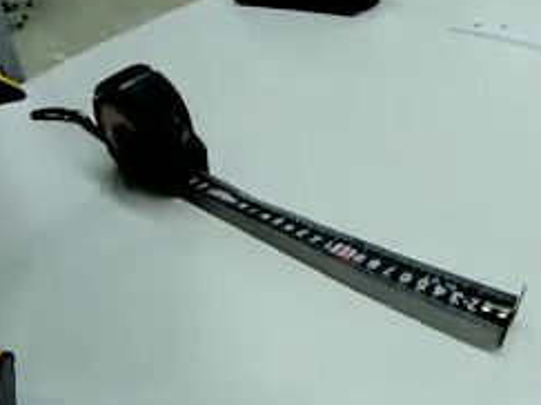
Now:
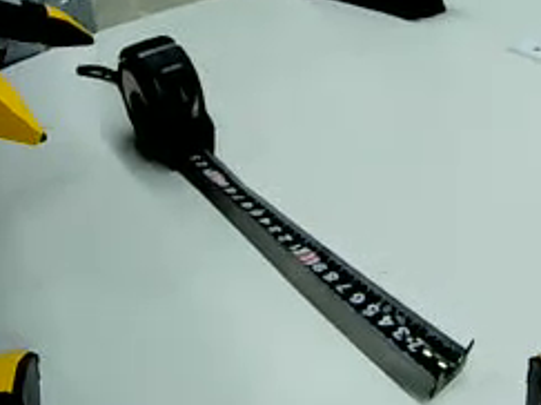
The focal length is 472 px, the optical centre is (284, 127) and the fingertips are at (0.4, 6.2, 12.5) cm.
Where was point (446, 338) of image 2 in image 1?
[498, 291]
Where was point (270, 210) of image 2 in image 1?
[289, 216]
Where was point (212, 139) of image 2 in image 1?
[205, 159]
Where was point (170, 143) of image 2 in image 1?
[162, 172]
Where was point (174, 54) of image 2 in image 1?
[156, 80]
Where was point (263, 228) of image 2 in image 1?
[289, 234]
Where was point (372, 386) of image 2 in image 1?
[434, 349]
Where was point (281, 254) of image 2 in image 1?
[316, 255]
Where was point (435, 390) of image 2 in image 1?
[502, 339]
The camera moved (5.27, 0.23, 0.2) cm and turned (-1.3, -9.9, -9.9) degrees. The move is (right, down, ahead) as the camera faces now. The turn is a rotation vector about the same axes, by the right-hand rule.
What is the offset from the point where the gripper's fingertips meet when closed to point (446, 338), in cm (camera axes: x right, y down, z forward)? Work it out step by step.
Match in image 1: (498, 291)
Lens distortion: noticeable, but triangulation still works here
With the camera's turn undone = (498, 291) rotated by (1.3, 9.9, 9.9) degrees = (568, 339)
Shift in x = 568 - 446 = 122 px
Pixels from centre = 568 - 284 = 284 px
Depth = (focal length × move right - pixels from centre × move ahead) / shift = (472 × 5.27 - 284 × 0.2) / 122 = (2487.44 - 56.8) / 122 = 2430.64 / 122 = 19.9 cm
Right of the camera ≈ 7.7 cm
Down from the camera ≈ 10.0 cm
Offset = (right, down, depth) - fingertips = (7.7, 10.0, 19.9) - (0.4, 6.2, 12.5) = (7.3, 3.8, 7.4) cm
Between the fingers? no
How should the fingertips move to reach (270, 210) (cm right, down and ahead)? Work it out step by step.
Match in image 1: (289, 216)
Lens distortion: small
With the camera's turn undone = (289, 216) rotated by (1.3, 9.9, 9.9) degrees = (356, 213)
Shift in x = 356 - 270 = 86 px
Pixels from centre = 356 - 284 = 72 px
Depth = (focal length × move right - pixels from centre × move ahead) / shift = (472 × 5.27 - 72 × 0.2) / 86 = (2487.44 - 14.4) / 86 = 2473.04 / 86 = 28.8 cm
Right of the camera = (x - centre x) × depth / focal length = (270 - 284) × 28.8 / 472 = -0.9 cm
Down from the camera = (y - centre y) × depth / focal length = (210 - 127) × 28.8 / 472 = 5.1 cm
Offset = (right, down, depth) - fingertips = (-0.9, 5.1, 28.8) - (0.4, 6.2, 12.5) = (-1.3, -1.1, 16.3) cm
Between the fingers? no
